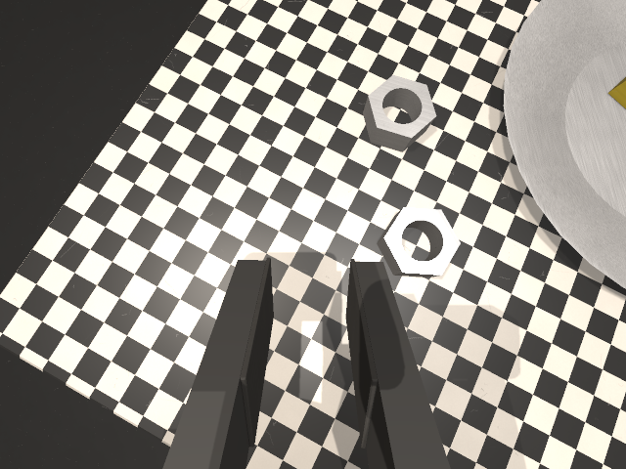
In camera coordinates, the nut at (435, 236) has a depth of twenty centimetres.
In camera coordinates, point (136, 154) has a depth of twenty-two centimetres.
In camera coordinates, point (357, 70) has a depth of twenty-three centimetres.
